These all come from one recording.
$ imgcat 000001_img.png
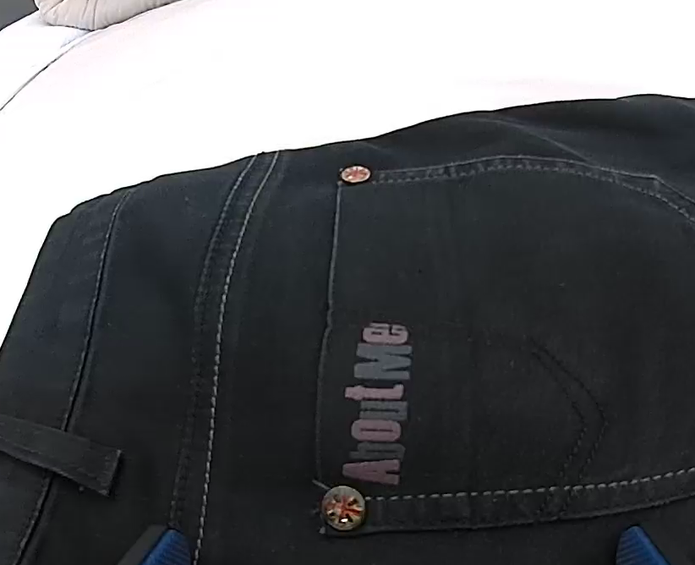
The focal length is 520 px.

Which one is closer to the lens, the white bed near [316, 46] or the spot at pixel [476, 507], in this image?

the spot at pixel [476, 507]

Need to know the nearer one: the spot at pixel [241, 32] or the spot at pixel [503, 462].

the spot at pixel [503, 462]

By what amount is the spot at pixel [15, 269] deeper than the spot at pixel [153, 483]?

14.1 cm

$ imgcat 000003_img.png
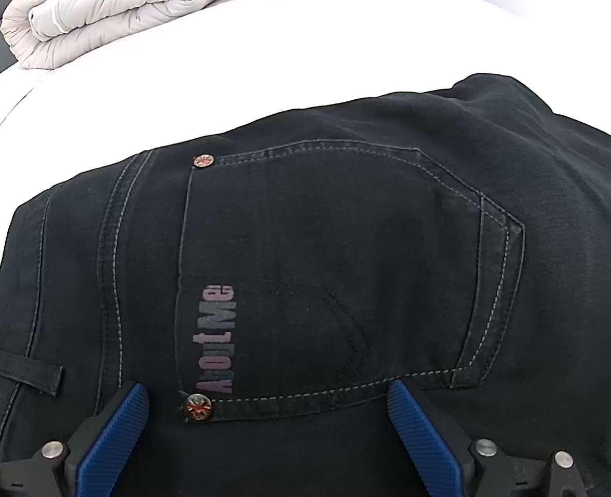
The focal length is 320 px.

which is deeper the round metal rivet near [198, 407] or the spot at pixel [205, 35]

the spot at pixel [205, 35]

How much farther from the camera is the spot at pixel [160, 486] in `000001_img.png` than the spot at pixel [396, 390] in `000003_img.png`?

2.1 cm

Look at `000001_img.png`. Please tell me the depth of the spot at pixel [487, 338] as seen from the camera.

12.7 cm

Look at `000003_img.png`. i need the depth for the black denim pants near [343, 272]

12.5 cm

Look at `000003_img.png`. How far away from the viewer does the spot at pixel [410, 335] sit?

11.5 cm

